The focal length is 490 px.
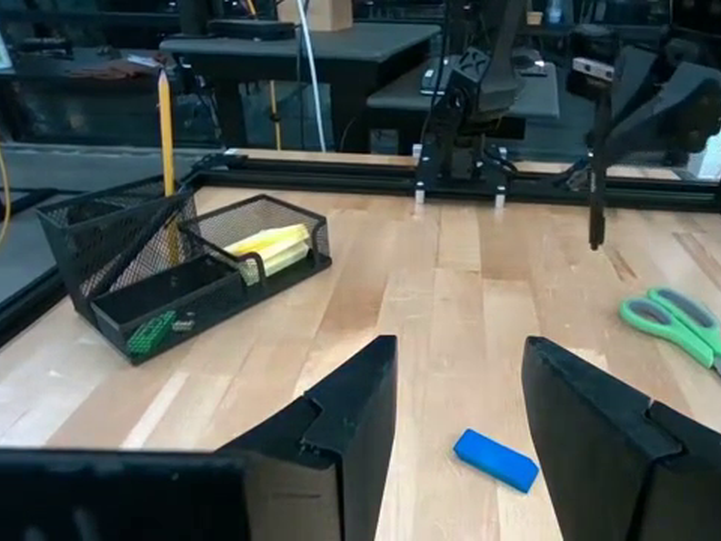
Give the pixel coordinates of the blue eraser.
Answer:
(497,460)

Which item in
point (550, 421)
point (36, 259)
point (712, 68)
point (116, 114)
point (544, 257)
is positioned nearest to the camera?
point (550, 421)

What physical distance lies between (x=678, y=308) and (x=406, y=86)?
73.5 centimetres

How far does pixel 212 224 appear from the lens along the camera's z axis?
1.657 ft

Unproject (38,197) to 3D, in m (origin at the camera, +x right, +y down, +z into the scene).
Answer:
(-1.778, -0.404, 2.885)

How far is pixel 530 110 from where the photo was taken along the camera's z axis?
835mm

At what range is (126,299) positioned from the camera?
1.363 ft

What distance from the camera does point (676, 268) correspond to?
482mm

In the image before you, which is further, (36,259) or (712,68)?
(36,259)

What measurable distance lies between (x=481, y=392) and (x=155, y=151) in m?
3.642

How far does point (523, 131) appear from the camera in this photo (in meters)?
0.858

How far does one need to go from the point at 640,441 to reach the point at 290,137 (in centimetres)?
300.5

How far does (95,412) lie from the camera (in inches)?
13.57

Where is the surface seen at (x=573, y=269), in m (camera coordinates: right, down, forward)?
(0.221, -0.001, 0.485)

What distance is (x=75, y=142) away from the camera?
3608mm

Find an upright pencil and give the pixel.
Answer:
(164, 134)

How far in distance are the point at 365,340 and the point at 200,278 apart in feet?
0.529

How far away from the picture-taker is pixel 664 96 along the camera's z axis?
298 mm

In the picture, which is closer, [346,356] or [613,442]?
[613,442]
